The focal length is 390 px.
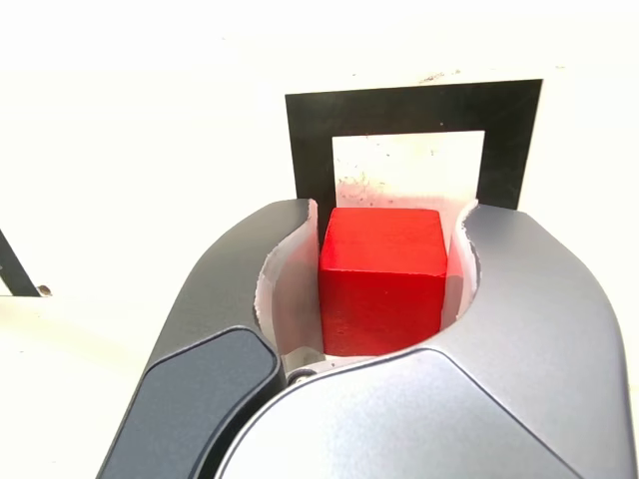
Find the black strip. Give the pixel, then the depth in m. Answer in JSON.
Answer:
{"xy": [14, 269], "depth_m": 0.230}

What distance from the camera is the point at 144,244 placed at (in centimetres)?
20.8

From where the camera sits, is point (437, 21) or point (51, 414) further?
point (51, 414)

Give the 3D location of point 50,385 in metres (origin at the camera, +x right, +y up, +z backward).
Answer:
(-0.200, -0.109, -0.290)

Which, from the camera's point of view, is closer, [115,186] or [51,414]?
[115,186]

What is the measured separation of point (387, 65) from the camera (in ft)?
0.482

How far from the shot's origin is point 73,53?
0.523 feet

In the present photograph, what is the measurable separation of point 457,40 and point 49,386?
34.6 centimetres

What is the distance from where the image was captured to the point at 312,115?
0.527 feet

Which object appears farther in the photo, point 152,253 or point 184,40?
point 152,253

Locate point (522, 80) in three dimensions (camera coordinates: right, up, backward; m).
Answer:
(0.077, 0.059, -0.144)

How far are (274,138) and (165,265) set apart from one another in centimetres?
9.8

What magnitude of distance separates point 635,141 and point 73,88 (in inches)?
9.12

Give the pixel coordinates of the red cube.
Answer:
(382, 279)

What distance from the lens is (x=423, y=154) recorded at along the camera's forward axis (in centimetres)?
16.3

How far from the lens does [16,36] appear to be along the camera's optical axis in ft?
0.522

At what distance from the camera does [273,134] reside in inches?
6.56

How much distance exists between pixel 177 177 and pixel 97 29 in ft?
0.215

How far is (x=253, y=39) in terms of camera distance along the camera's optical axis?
0.486 ft
